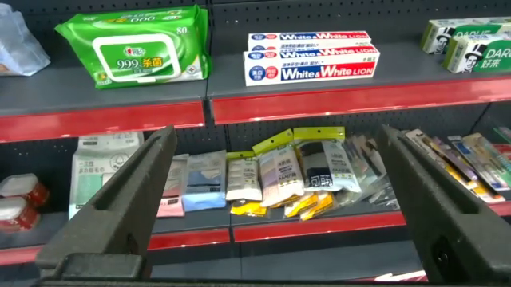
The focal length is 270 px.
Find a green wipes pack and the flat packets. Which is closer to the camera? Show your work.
Green wipes pack: at (136, 46), depth ≈ 38.5 cm
Flat packets: at (279, 171), depth ≈ 74.6 cm
Compare the depths: 38.5 < 74.6
Closer: green wipes pack
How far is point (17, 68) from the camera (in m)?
0.472
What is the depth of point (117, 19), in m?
0.388
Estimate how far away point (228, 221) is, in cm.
71.9
